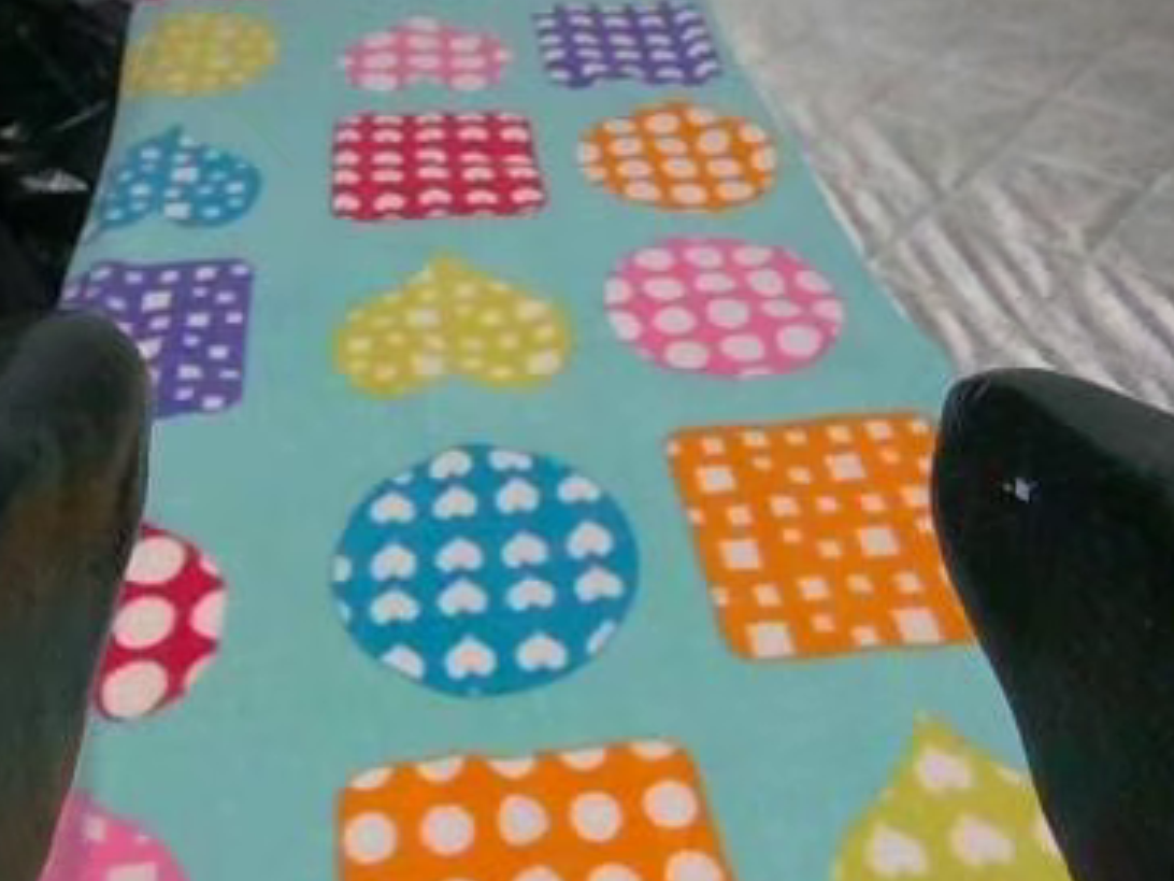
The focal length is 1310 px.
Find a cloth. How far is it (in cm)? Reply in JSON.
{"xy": [553, 734], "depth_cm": 50.8}
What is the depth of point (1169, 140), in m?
0.883
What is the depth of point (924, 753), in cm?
49.7
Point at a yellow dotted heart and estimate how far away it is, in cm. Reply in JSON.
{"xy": [466, 324], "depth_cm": 71.7}
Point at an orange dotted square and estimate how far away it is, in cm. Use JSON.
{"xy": [811, 517], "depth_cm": 59.8}
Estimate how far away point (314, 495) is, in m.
0.613
